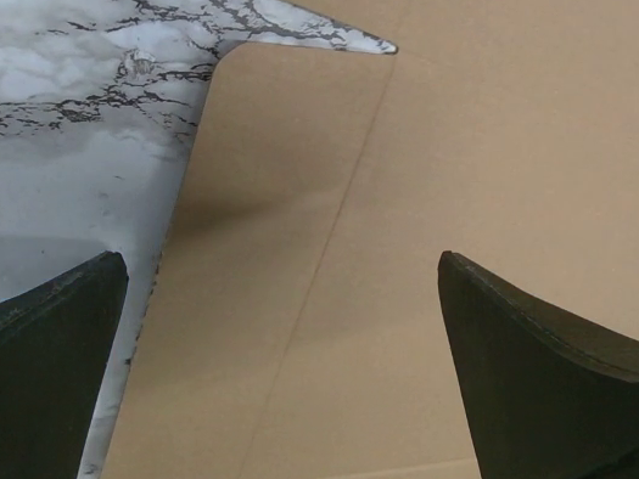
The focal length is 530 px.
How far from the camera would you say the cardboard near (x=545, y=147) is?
It's roughly 8.3 inches from the lens.
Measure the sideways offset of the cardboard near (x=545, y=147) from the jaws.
I'd say 4.1 inches to the right.
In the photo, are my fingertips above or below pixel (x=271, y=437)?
The fingertips appear above pixel (x=271, y=437) in the photo.
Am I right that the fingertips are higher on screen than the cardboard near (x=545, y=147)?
No.
